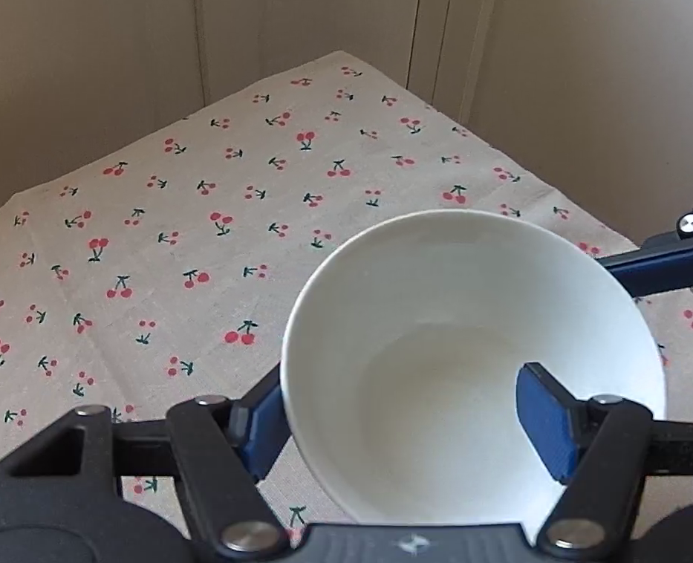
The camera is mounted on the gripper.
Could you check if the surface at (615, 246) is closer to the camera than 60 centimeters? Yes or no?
yes

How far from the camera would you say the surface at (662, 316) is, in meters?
Somewhere near 0.276 meters.

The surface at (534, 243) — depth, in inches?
The depth is 6.7 inches.

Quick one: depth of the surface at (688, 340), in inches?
Roughly 10.5 inches from the viewpoint.

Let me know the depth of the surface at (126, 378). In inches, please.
Maybe 9.9 inches.

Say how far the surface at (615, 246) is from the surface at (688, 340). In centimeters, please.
Looks like 7.5 centimeters.

